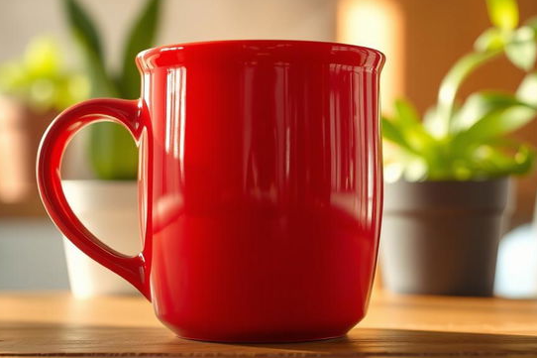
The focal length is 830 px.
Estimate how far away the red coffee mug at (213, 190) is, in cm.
38.6
